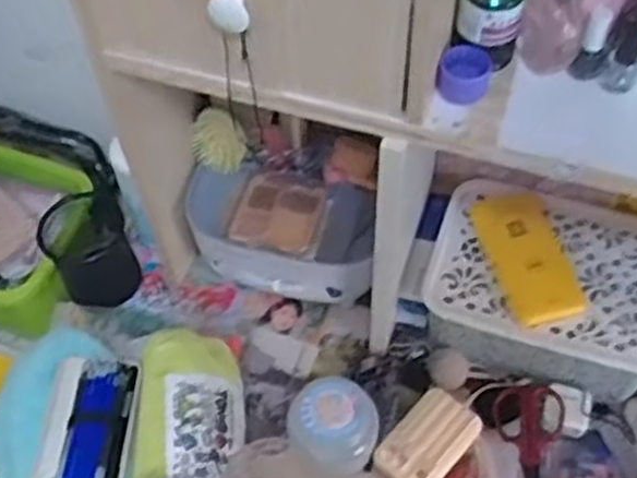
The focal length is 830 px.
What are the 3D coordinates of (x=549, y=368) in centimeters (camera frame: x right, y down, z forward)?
(21.1, 11.8, 75.6)

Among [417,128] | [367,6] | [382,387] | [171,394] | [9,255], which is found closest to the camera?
[367,6]

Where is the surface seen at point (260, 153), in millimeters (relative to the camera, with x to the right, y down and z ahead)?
(-54, -79, 779)

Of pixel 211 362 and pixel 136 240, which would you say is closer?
pixel 211 362

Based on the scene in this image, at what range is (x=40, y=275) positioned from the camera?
2.796 feet

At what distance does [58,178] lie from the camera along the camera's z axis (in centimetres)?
92.8

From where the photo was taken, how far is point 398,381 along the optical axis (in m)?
0.788

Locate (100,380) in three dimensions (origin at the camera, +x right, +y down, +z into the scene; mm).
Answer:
(-187, 122, 714)

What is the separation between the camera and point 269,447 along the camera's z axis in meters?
0.715

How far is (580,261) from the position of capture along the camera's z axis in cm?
75.2

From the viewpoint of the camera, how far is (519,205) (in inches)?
30.27

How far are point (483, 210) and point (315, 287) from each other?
17.3 centimetres

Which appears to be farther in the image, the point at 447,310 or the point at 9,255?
the point at 9,255

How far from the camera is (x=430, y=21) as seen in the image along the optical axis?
52.4cm

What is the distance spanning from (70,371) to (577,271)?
1.516 feet

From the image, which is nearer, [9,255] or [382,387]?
[382,387]

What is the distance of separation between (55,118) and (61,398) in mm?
349

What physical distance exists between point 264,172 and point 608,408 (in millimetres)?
383

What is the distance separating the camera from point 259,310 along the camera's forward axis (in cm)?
84.0

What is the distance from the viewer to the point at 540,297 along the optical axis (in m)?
0.728

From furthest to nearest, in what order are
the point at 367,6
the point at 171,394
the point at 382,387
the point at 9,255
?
the point at 9,255, the point at 382,387, the point at 171,394, the point at 367,6

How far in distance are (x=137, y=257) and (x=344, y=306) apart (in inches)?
8.69

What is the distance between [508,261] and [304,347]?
0.702ft
